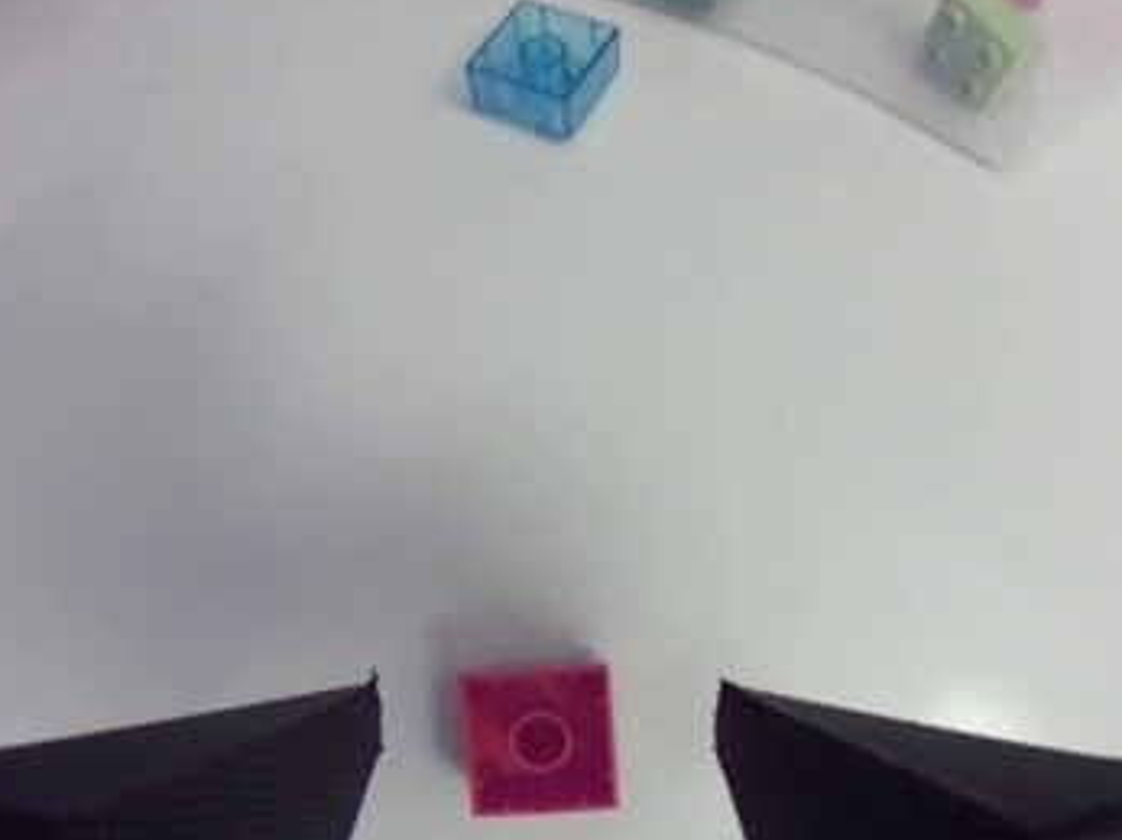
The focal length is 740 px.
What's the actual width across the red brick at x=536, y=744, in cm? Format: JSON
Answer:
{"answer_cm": 3.1}
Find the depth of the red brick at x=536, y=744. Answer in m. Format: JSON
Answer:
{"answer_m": 0.152}
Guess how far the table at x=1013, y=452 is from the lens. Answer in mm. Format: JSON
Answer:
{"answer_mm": 173}
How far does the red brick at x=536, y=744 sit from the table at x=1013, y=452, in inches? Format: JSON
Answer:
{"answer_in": 5.7}
